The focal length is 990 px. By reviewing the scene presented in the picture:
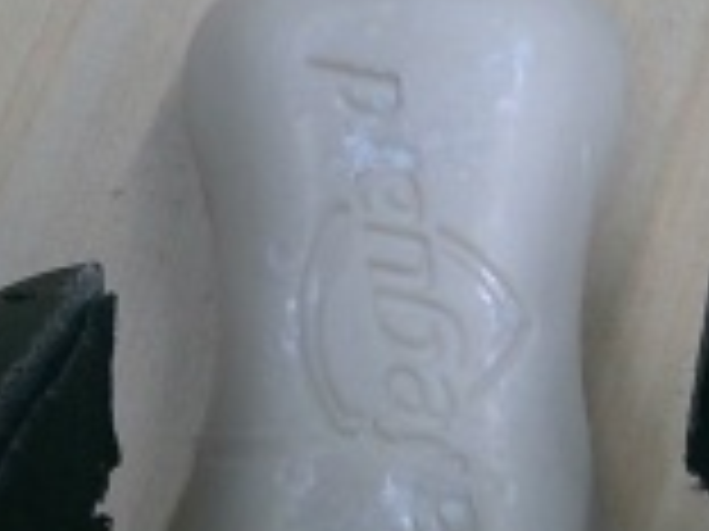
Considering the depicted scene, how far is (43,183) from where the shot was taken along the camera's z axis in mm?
135

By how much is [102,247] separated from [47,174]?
0.013 meters

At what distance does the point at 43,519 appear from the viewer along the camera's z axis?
79 mm

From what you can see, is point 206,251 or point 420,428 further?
point 206,251

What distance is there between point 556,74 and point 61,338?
2.27 inches

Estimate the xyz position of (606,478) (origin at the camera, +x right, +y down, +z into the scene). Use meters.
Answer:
(0.031, 0.027, 0.124)

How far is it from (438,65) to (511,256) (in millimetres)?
21

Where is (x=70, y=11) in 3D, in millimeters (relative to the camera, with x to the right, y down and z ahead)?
(-41, -36, 140)

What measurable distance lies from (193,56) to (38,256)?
0.126 ft

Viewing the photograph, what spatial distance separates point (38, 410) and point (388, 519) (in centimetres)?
3.5

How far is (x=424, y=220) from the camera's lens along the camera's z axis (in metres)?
0.100

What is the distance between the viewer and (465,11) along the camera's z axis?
10.5 cm

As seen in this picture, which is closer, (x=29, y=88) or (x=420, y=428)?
(x=420, y=428)

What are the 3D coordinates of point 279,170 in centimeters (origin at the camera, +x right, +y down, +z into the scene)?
(-0.8, -1.0, 10.2)

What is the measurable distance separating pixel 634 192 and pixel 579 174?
28 millimetres

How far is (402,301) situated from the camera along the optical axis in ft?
0.322

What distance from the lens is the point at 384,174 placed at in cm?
10.1

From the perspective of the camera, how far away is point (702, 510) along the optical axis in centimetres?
12.3

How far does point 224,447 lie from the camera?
0.322 ft

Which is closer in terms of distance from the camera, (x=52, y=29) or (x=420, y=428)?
(x=420, y=428)

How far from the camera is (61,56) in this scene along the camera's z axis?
0.139 metres
